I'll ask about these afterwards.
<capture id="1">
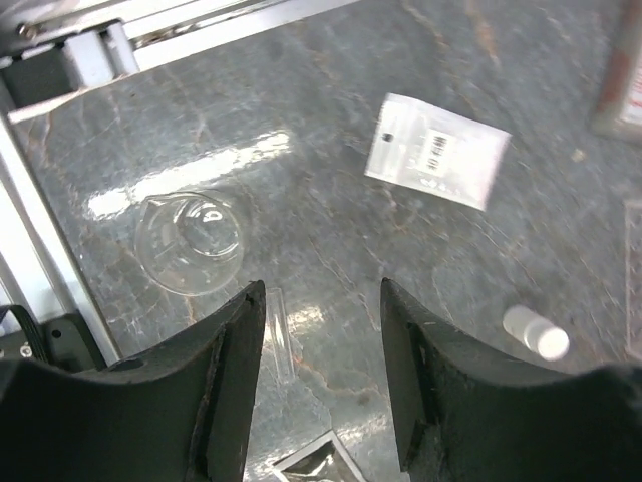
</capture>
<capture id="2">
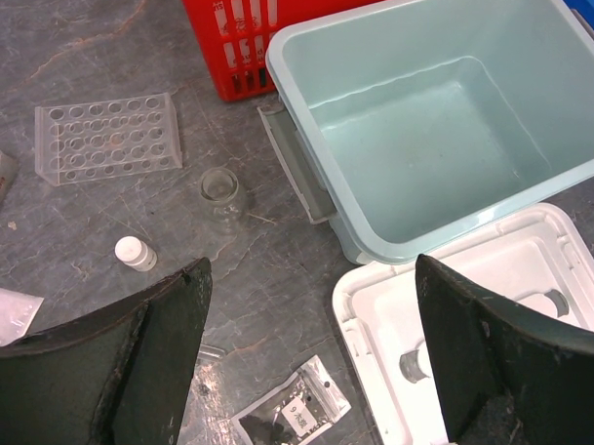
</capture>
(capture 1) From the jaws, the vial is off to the right as seen in the photo.
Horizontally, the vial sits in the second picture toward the left.
